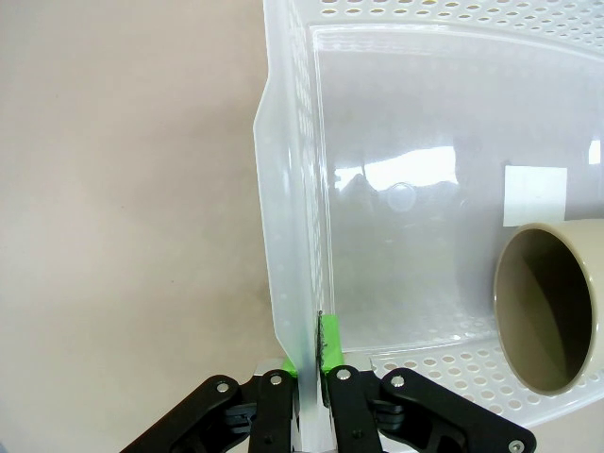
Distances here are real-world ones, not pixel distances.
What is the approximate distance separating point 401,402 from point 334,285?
0.099 meters

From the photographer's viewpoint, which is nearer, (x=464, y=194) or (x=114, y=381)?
(x=464, y=194)

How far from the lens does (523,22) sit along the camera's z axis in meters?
0.124

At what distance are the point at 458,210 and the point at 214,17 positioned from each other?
0.167 metres

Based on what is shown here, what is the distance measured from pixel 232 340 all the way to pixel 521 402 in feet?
0.572

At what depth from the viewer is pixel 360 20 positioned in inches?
5.76

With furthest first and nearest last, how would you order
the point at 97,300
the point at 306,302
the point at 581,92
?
the point at 97,300 → the point at 581,92 → the point at 306,302

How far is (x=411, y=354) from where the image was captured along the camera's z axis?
18.9 cm

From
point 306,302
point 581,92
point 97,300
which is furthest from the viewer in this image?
point 97,300

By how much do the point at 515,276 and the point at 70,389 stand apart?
1.126 ft

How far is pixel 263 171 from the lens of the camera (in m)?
0.093

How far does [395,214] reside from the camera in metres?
0.173

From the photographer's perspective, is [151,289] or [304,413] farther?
[151,289]

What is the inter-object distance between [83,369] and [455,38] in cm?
33.4

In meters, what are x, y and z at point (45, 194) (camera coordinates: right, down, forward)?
(-0.170, -0.024, 0.182)

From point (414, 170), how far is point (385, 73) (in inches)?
2.05

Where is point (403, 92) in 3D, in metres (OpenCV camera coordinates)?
(0.052, -0.071, 0.158)

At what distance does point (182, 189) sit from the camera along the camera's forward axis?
0.578 feet

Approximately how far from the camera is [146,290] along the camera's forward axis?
0.631 feet

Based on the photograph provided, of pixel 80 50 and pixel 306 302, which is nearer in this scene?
pixel 306 302

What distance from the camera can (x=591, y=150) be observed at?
0.156 m

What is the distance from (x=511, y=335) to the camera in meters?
0.167

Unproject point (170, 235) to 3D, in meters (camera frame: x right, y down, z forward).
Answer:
(-0.074, 0.002, 0.183)
